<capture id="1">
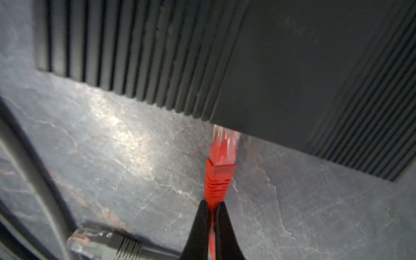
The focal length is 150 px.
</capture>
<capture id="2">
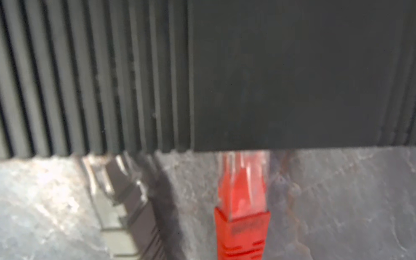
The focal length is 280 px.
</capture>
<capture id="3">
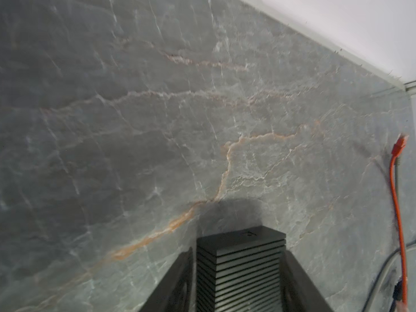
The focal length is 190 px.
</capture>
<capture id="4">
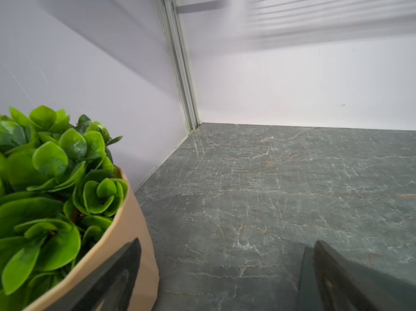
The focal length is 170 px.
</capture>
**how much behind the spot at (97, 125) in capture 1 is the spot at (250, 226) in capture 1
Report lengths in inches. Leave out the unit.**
1.3

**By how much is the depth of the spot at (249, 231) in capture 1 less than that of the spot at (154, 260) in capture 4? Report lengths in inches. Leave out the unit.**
2.9

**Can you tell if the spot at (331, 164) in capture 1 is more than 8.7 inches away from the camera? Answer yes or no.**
no

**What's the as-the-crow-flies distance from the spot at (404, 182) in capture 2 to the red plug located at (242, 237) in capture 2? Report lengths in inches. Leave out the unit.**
2.4

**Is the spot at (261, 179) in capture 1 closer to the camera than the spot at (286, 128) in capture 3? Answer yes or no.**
yes

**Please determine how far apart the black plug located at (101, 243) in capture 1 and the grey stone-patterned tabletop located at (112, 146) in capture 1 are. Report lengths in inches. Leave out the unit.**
2.5

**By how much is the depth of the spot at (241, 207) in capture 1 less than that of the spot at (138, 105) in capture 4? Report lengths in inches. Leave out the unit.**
11.3

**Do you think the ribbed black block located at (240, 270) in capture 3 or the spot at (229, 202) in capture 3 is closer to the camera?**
ribbed black block located at (240, 270) in capture 3

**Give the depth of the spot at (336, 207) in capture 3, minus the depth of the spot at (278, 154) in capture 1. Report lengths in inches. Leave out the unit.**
5.7

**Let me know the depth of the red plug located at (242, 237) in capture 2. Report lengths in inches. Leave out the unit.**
3.0

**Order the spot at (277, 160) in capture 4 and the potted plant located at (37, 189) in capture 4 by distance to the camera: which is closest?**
potted plant located at (37, 189) in capture 4

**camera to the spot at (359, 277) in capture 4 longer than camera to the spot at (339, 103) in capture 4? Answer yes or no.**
no

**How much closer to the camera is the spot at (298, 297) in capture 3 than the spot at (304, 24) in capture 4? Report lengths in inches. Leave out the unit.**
10.8

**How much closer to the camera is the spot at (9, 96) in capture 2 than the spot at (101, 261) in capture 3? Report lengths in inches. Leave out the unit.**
2.7

